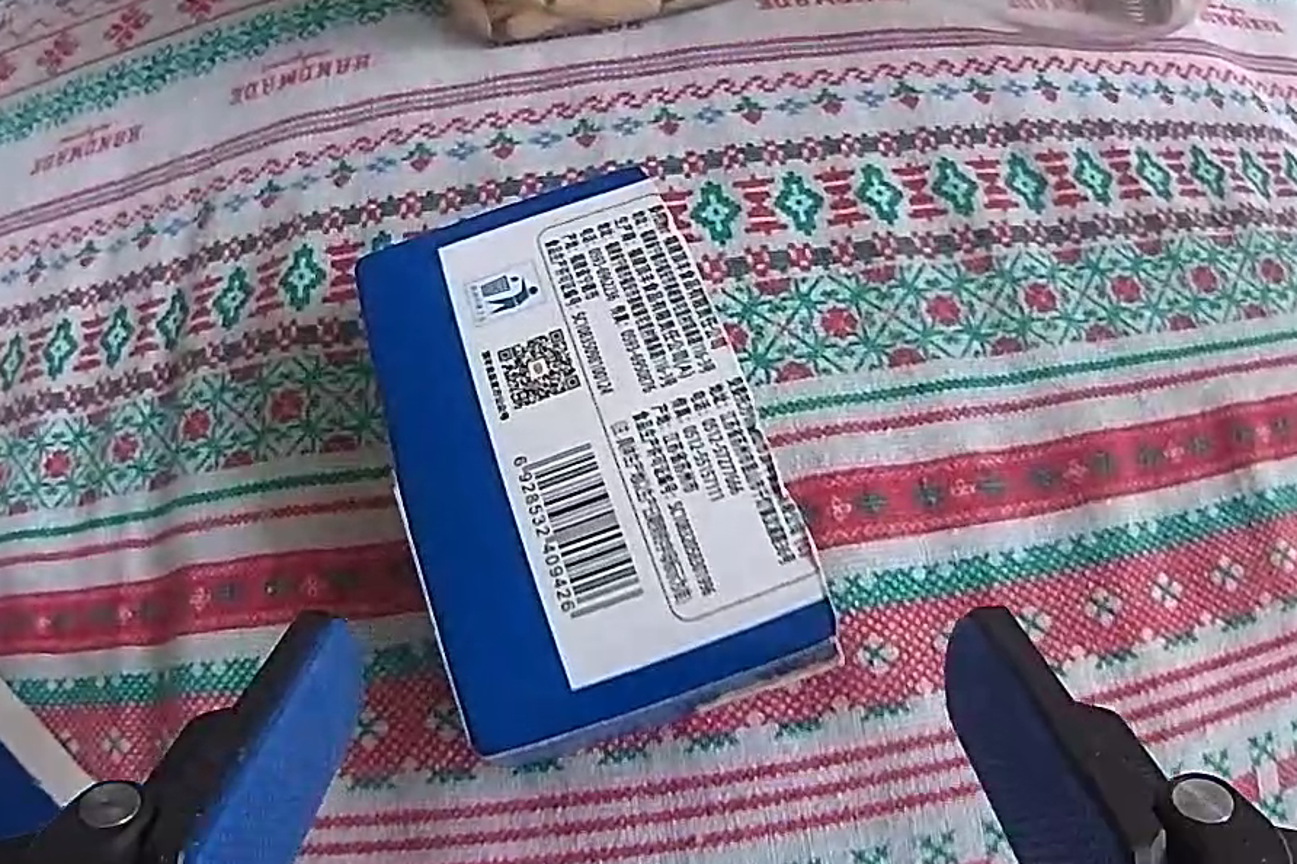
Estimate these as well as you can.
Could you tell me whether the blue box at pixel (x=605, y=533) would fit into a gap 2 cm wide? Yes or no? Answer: no
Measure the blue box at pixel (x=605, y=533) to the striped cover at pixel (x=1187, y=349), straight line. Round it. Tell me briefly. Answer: Best guess: 13 cm.
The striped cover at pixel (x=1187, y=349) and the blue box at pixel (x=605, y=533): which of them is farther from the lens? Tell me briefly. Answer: I think the striped cover.
